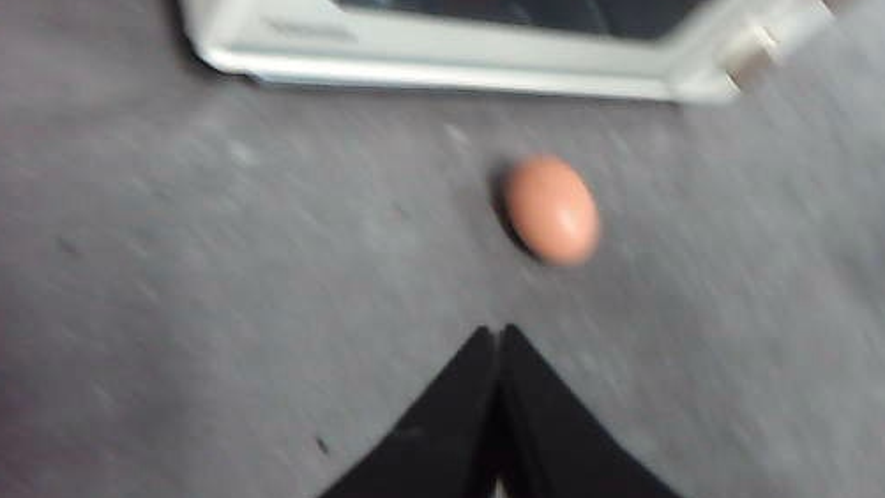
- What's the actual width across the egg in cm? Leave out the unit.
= 4.5
